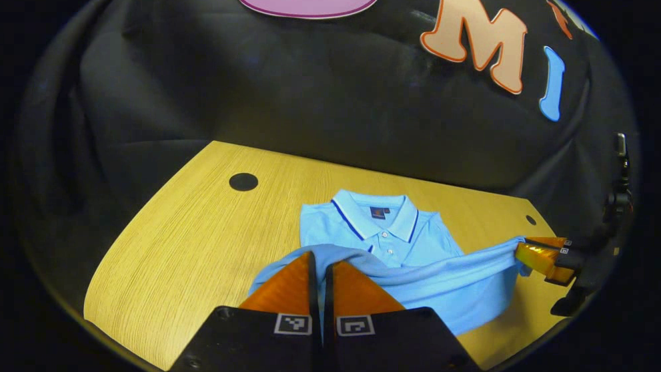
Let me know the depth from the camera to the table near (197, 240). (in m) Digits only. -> 0.232
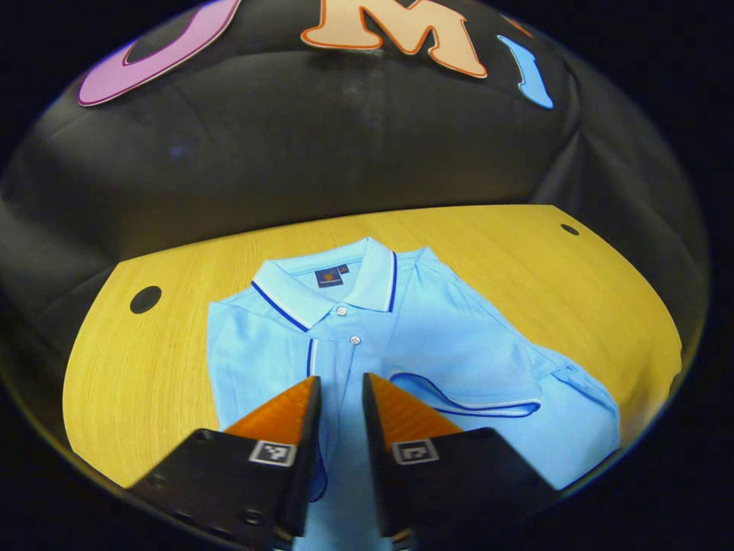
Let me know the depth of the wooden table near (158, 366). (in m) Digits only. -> 0.142
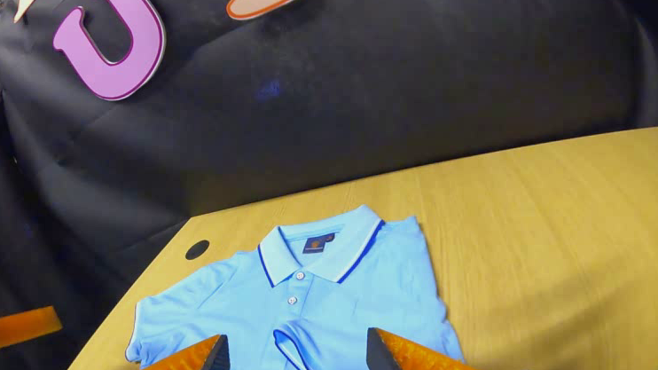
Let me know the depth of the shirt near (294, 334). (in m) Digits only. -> 0.215
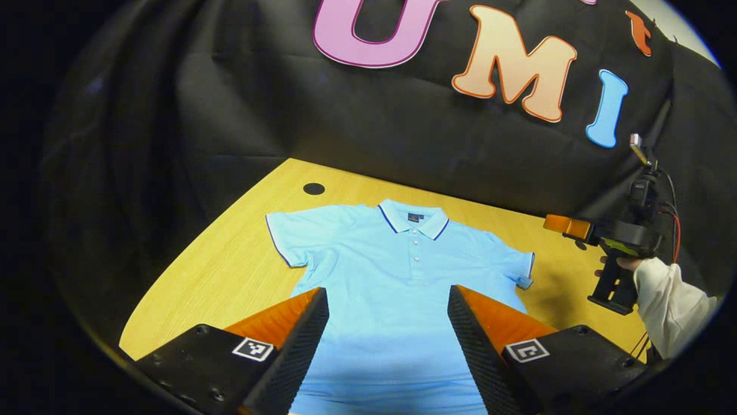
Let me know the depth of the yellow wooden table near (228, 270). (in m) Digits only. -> 0.333
